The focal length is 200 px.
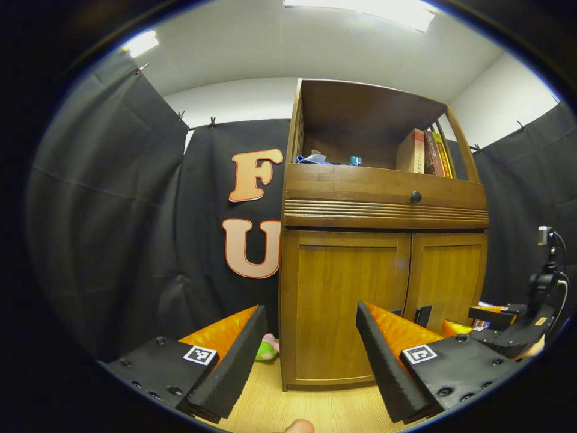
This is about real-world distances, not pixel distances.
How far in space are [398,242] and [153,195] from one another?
0.979 meters

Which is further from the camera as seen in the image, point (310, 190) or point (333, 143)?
point (333, 143)

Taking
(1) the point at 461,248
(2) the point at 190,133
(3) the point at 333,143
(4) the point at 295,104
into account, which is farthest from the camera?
(2) the point at 190,133

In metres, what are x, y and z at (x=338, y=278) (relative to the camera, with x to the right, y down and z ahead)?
(0.102, 0.147, 0.370)

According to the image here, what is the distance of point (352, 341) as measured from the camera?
34.4cm

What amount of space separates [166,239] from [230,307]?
0.522 m

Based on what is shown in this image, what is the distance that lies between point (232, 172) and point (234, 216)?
0.887ft

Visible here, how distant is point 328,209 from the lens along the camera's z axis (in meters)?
0.379

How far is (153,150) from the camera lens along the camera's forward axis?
2.422 feet

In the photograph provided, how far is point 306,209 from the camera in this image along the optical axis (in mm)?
384

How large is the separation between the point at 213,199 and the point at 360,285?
87.2 centimetres

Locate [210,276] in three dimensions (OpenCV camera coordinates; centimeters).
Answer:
(-42.7, 35.7, 92.5)

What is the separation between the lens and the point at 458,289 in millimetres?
323

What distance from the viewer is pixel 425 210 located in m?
0.353

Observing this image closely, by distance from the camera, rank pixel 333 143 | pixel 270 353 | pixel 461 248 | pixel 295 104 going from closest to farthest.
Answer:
1. pixel 461 248
2. pixel 295 104
3. pixel 270 353
4. pixel 333 143

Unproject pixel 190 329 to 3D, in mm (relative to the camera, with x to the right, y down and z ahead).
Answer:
(-547, 669, 754)

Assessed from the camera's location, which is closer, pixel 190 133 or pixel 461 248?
pixel 461 248

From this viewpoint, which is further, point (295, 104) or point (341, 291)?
point (295, 104)

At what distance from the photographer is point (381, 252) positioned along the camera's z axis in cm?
36.4

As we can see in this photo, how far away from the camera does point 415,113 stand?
57.3 centimetres

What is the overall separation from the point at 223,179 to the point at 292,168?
685 mm

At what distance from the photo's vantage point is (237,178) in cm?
96.8

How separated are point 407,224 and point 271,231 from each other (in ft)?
2.078
